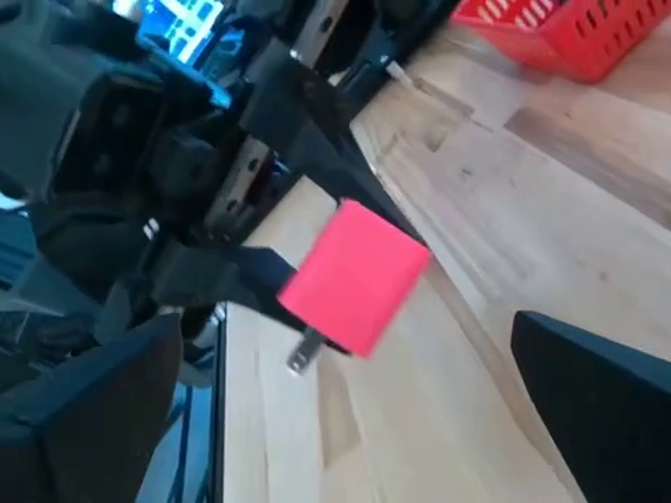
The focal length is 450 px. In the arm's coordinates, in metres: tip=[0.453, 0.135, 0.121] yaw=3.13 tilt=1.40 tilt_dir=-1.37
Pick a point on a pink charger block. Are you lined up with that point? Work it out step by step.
Pink charger block: pixel (350, 287)
Going straight down, the gripper lands at: (621, 485)
Error right in the image: about -0.007 m
Error up in the image: about 0.026 m
Image right, in the arm's axes = (cos(yaw), sin(yaw)) = (cos(3.13), sin(3.13)) = (-1.000, 0.012)
Image up, in the arm's axes = (-sin(yaw), cos(yaw)) = (-0.012, -1.000)
Move = error right * image right + error up * image up = -0.007 * (-1.000, 0.012) + 0.026 * (-0.012, -1.000) = (0.007, -0.026) m
Target = tip + move = (0.453, 0.135) + (0.007, -0.026) = (0.460, 0.109) m
Distance to move = sqrt(0.007^2 + (-0.026)^2) = 0.027 m
Lined up (within 0.02 m)? 0.027 >= 0.02, so no
